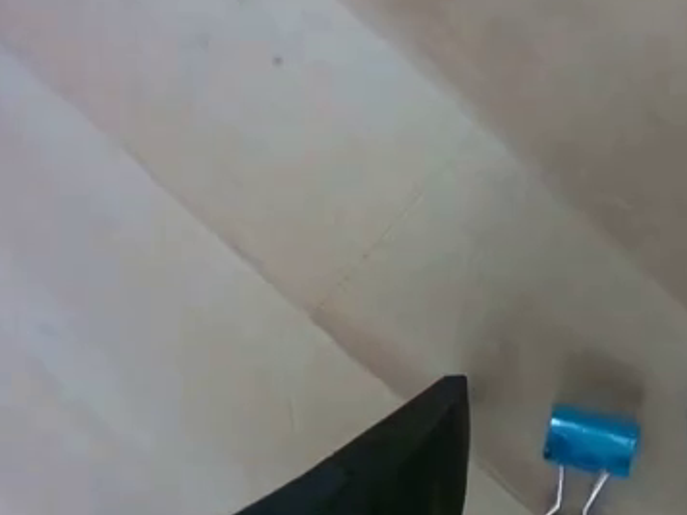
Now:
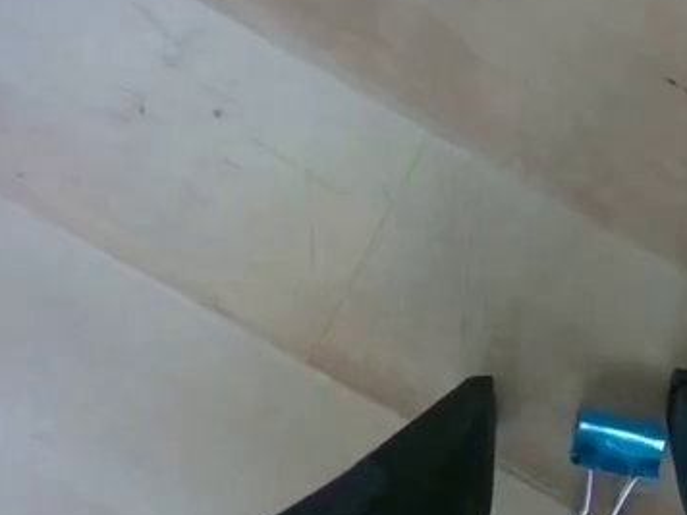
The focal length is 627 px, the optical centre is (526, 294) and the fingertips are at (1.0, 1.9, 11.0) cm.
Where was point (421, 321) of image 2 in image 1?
[427, 302]
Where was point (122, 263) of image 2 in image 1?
[154, 187]
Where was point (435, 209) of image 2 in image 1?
[464, 198]
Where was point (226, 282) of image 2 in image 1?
[250, 225]
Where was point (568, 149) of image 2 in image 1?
[604, 168]
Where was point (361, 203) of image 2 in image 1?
[395, 178]
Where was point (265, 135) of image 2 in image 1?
[319, 93]
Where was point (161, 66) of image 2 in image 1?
[235, 6]
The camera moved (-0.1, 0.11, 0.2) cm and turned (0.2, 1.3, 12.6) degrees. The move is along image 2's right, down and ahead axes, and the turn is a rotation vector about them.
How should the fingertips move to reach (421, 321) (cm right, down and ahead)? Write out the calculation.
In image 1: (427, 302)
Lens distortion: small
Corrected for the turn = (427, 302) rotated by (-0.2, -1.3, -12.6) degrees = (417, 327)
Parallax in y = 327 - 321 = 6 px, too small to triangulate
Depth by eye ≈ 10.3 cm
Right of the camera = (x - centre x) * depth / focal length = (421 - 526) * 10.3 / 627 = -1.7 cm
Down from the camera = (y - centre y) * depth / focal length = (321 - 294) * 10.3 / 627 = 0.4 cm
From the fingertips = (right, down, depth) - fingertips = (-1.7, 0.4, 10.3) - (1.0, 1.9, 11.0) = (-2.7, -1.5, -0.7) cm
Between the fingers? maybe
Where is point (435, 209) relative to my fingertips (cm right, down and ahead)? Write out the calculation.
In image 1: (464, 198)
Lens distortion: small
Corrected for the turn = (464, 198) rotated by (-0.2, -1.3, -12.6) degrees = (430, 217)
Parallax in y = 217 - 209 = 8 px, too small to triangulate
Depth by eye ≈ 10.1 cm
Right of the camera = (x - centre x) * depth / focal length = (435 - 526) * 10.1 / 627 = -1.5 cm
Down from the camera = (y - centre y) * depth / focal length = (209 - 294) * 10.1 / 627 = -1.4 cm
From the fingertips = (right, down, depth) - fingertips = (-1.5, -1.4, 10.1) - (1.0, 1.9, 11.0) = (-2.5, -3.3, -0.9) cm
Between the fingers? no
